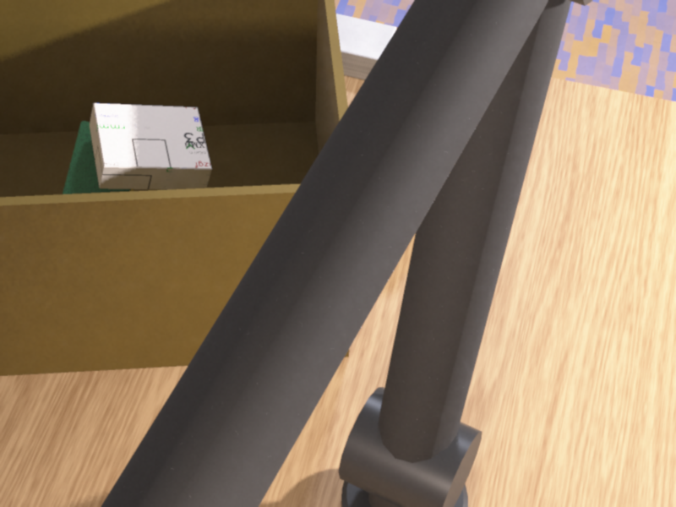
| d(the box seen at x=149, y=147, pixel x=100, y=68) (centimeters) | 19.1 |
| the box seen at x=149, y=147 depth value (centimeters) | 106.4 |
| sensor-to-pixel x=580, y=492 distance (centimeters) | 103.8 |
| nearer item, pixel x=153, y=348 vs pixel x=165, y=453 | pixel x=165, y=453 |
